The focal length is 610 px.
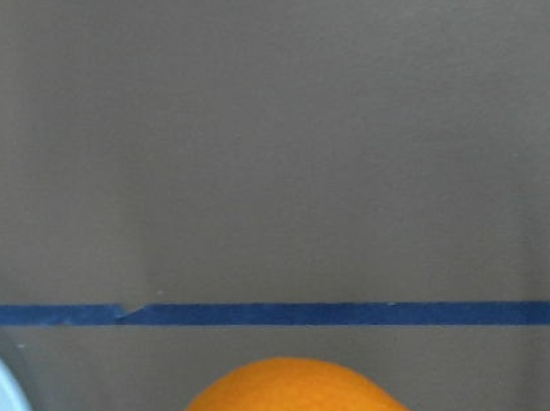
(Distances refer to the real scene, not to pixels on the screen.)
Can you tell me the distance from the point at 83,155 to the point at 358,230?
0.14 metres

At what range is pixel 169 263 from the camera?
28.8 centimetres

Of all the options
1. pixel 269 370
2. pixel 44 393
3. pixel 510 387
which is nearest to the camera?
pixel 269 370

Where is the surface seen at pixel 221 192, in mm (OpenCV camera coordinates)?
(-25, -6, 286)

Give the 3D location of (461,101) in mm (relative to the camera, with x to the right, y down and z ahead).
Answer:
(83, -47, 276)

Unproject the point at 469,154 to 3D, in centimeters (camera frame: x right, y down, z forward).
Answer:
(8.6, -2.3, 27.5)

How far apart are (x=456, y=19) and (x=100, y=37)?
170 mm

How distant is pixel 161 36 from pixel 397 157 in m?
0.13

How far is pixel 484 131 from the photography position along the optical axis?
275mm

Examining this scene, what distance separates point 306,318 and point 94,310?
0.10m

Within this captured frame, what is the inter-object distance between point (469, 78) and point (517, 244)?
0.247 ft

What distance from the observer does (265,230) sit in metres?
0.28

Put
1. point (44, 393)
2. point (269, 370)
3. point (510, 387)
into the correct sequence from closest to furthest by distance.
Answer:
point (269, 370) → point (510, 387) → point (44, 393)

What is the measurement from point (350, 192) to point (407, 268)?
0.135ft

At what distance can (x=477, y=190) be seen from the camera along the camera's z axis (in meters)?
0.27

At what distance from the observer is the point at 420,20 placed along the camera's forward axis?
0.28 metres

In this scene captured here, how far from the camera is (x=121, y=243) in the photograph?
0.955ft

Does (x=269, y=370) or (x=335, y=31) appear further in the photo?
(x=335, y=31)

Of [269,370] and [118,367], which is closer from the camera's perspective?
[269,370]

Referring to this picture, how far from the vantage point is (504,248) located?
27.2cm

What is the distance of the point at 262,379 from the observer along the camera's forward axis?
16.6 centimetres

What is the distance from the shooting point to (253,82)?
0.939 ft
